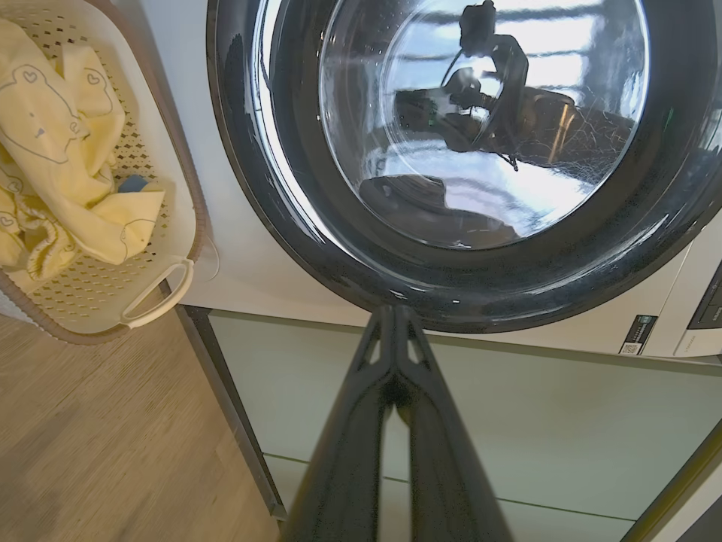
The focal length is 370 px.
The camera is separated from pixel (37, 141) by 33.4 cm.
By my estimate, pixel (450, 45) is 36.6 cm from the camera.
Looking through the camera, pixel (87, 56) is about 37.4 cm away.
The camera sees pixel (435, 296) at a depth of 44.7 cm.
Measured point to point, pixel (37, 141) and pixel (362, 81) are 30.4 cm apart.
